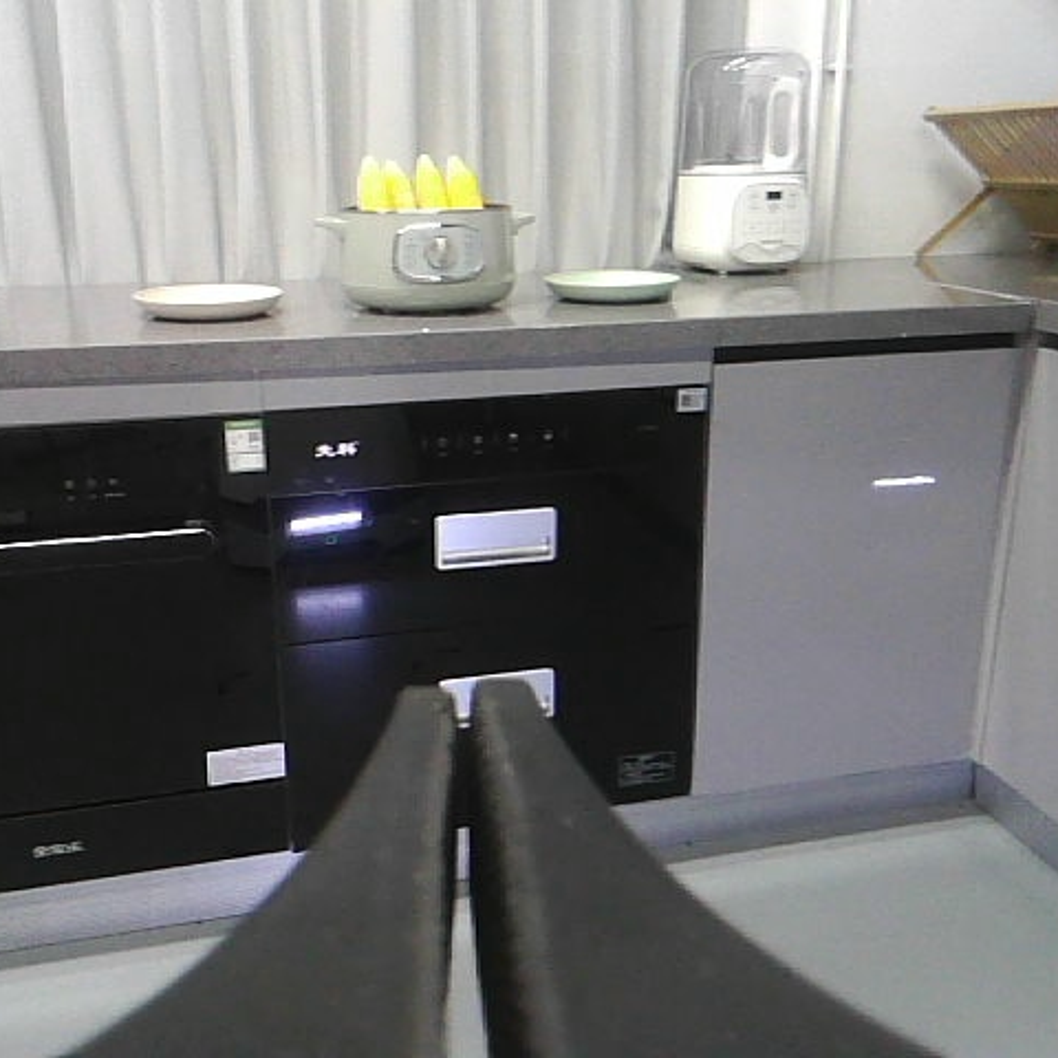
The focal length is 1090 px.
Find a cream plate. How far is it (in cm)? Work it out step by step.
Location: (186, 298)
Edges: (139, 303), (274, 303)
Size in the image = 274 - 139 = 135 px
Physical size: about 16.9 cm
Distance from the camera = focal length * physical size / size in the image = 1090 * 16.9 / 135 = 136.5 cm
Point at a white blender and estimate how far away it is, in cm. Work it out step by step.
Location: (739, 188)
Edges: (679, 160), (803, 160)
Size in the image = 803 - 679 = 124 px
Physical size: about 21.3 cm
Distance from the camera = focal length * physical size / size in the image = 1090 * 21.3 / 124 = 187.2 cm
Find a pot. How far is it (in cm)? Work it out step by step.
Location: (406, 258)
Edges: (425, 211), (426, 312)
Size in the image = sqrt((426 - 425)^2 + (312 - 211)^2) = 101 px
Physical size: about 12.8 cm
Distance from the camera = focal length * physical size / size in the image = 1090 * 12.8 / 101 = 138.1 cm
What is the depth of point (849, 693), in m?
1.629
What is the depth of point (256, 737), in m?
1.452
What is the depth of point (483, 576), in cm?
145.6
